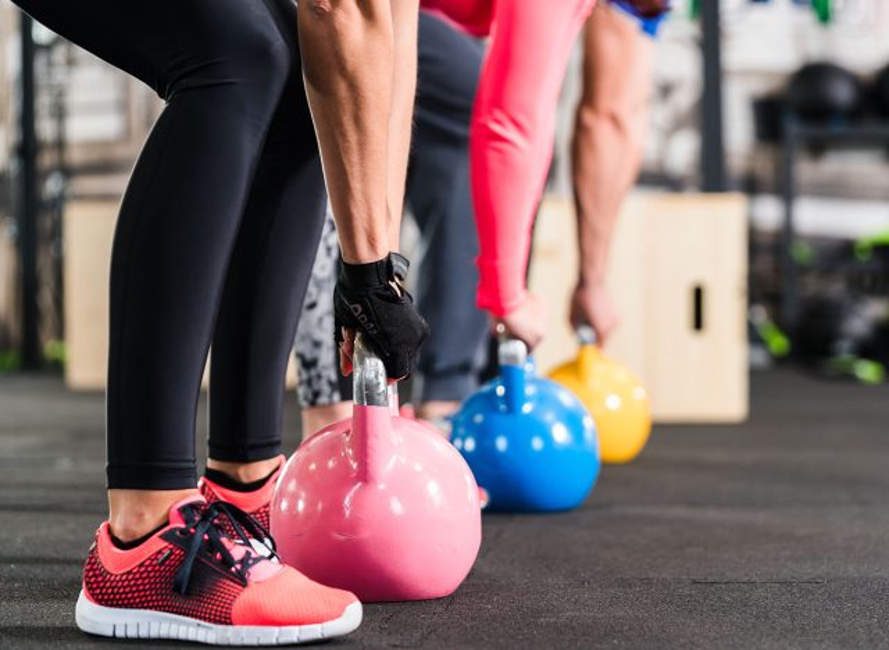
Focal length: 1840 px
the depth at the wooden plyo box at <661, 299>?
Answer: 4.46 m
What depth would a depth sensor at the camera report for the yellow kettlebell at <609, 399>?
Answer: 3.07 m
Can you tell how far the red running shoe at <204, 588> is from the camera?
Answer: 1.79 m
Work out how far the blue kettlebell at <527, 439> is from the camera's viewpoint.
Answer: 2.52 m
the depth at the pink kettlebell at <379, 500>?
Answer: 1.94 m
